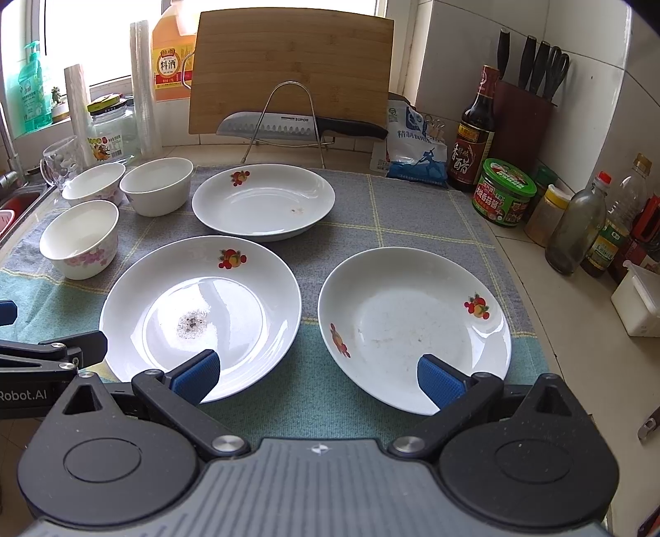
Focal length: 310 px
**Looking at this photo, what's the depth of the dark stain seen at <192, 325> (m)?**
0.260 m

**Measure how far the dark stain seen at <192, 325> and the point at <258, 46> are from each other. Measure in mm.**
480 mm

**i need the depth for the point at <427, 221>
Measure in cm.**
42.3 cm

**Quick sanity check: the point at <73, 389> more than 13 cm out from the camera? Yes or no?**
no

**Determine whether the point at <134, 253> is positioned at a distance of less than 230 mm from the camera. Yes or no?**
no

